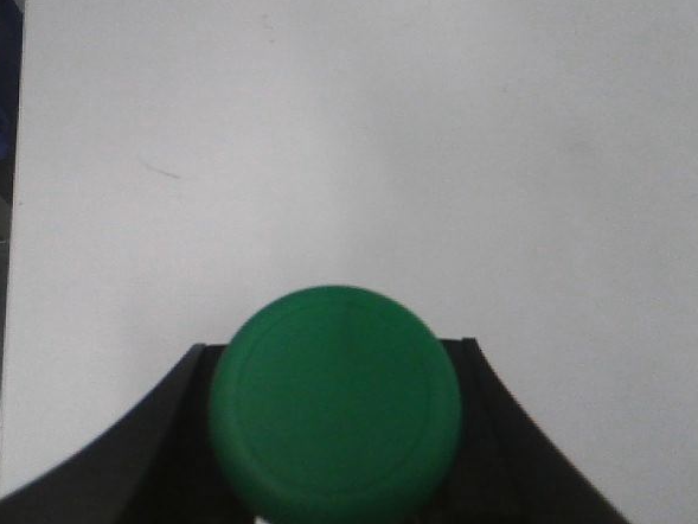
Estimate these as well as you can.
Looking at this photo, what's the depth of the white table at (383, 153)?
[A] 43.8 centimeters
[B] 29.9 centimeters
[C] 20.4 centimeters
[C]
Looking at this photo, what's the depth of the green button at (337, 411)?
[A] 8.2 centimeters
[B] 15.3 centimeters
[C] 4.4 centimeters
[D] 2.4 centimeters
[A]
What's the depth of point (546, 270) in this frame?
[A] 12.4 centimeters
[B] 8.3 centimeters
[C] 18.6 centimeters
[C]
Not the pixel distance, the real one: how far is the green button at (337, 411) from the white table at (383, 153)?
[A] 13.5 centimeters
[B] 50.2 centimeters
[C] 21.0 centimeters
[D] 32.4 centimeters
[A]
